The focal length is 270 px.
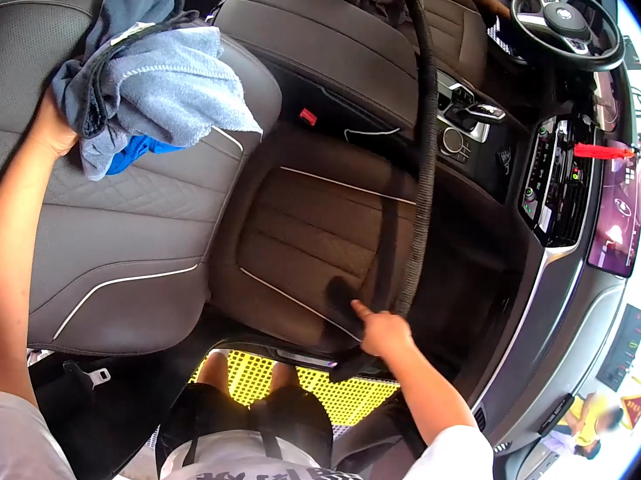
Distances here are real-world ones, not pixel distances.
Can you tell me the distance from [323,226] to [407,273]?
22.5 centimetres

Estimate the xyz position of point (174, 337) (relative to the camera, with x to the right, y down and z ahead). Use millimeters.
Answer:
(-250, 175, 401)

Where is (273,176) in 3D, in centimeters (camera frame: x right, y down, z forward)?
(-11.1, -15.5, 63.5)

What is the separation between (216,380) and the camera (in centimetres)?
77.8

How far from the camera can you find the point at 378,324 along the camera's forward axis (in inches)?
18.49

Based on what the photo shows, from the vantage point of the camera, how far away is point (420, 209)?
0.508m

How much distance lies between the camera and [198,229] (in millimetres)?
516

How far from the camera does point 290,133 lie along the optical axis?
0.614 m

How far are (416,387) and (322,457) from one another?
0.718 m

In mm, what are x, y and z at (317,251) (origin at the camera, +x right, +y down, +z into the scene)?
(-8, 28, 648)

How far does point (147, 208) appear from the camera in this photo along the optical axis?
37.5 centimetres

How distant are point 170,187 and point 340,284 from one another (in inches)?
17.57

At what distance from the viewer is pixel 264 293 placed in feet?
2.162

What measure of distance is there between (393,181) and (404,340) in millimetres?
359

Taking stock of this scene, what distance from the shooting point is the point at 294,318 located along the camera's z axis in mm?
654

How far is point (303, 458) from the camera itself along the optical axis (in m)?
0.404
